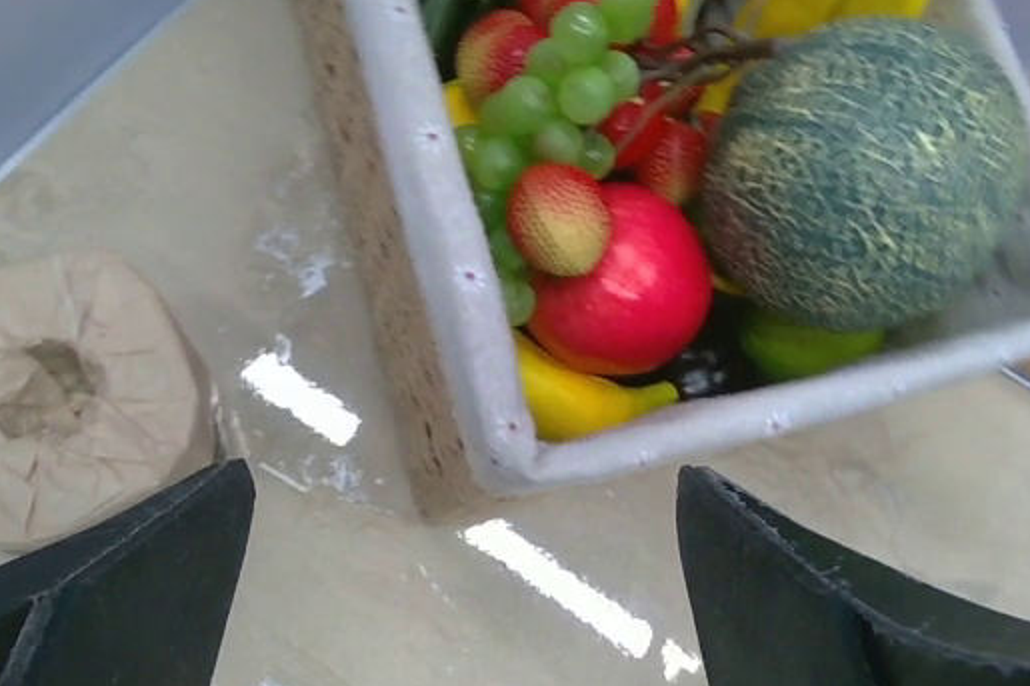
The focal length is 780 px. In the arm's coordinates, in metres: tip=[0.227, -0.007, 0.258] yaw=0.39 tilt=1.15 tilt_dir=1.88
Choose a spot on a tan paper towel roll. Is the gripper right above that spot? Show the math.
Tan paper towel roll: pixel (47, 387)
Where the gripper would land: (382, 560)
Error right in the picture ≈ -0.127 m
Error up in the picture ≈ 0.052 m
Picture right, in the arm's axes = (cos(yaw), sin(yaw)) = (cos(0.39), sin(0.39)) = (0.925, 0.380)
Picture up, in the arm's axes = (-sin(yaw), cos(yaw)) = (-0.380, 0.925)
Move = error right * picture right + error up * picture up = -0.127 * (0.925, 0.380) + 0.052 * (-0.380, 0.925) = (-0.137, 0.000) m
Goal = tip + move = (0.227, -0.007) + (-0.137, 0.000) = (0.090, -0.007) m
Distance to move = sqrt((-0.137)^2 + 0.000^2) = 0.137 m
Lined up (within 0.02 m)? 0.137 >= 0.02, so no
